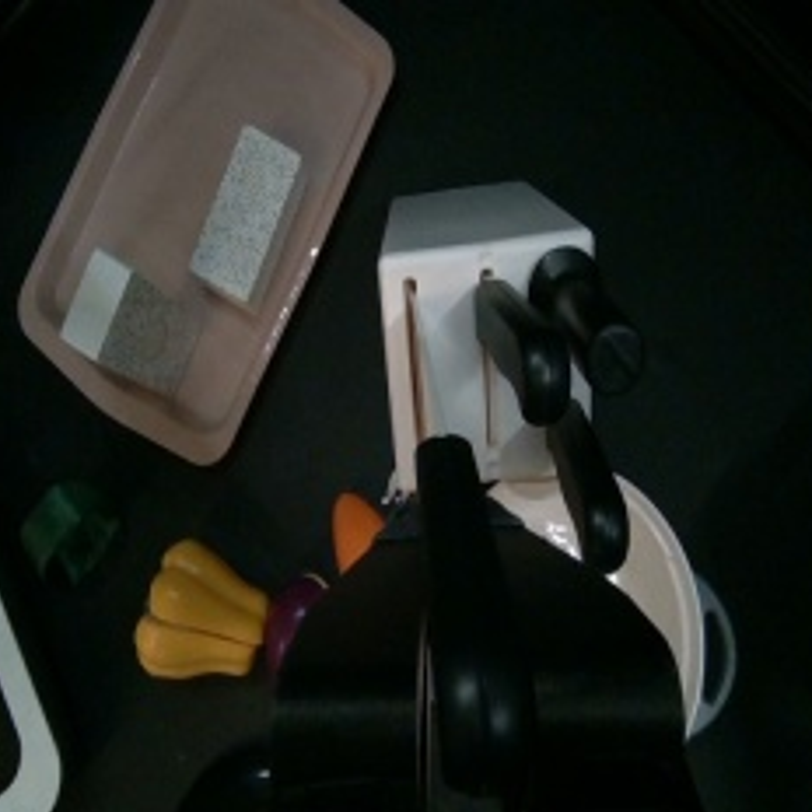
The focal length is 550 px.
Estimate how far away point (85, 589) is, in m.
0.315
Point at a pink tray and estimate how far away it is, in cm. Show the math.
Position in the image: (309, 75)
Opposite edges: (84, 150), (317, 255)
Size in the image = sqrt((317 - 84)**2 + (255 - 150)**2) = 256 px
Actual size ~ 15.7 cm
Distance from the camera = focal length * actual size / size in the image = 550 * 15.7 / 256 = 33.7 cm
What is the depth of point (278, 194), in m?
0.304
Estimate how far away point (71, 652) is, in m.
0.311
